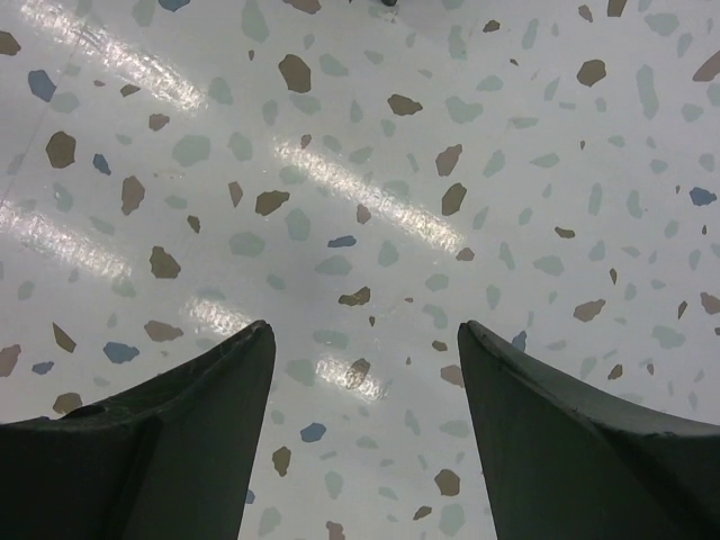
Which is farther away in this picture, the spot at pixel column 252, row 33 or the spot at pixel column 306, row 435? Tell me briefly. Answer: the spot at pixel column 306, row 435
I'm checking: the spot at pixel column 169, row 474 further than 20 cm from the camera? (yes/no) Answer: No.
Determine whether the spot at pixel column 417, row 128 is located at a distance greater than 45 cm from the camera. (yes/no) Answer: No.
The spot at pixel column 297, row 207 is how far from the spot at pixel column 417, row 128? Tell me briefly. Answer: Just about 8.2 cm.
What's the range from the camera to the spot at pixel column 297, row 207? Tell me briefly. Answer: It's 25.1 cm away.
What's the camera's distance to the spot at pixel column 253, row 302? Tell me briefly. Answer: The spot at pixel column 253, row 302 sits about 25.5 cm away.
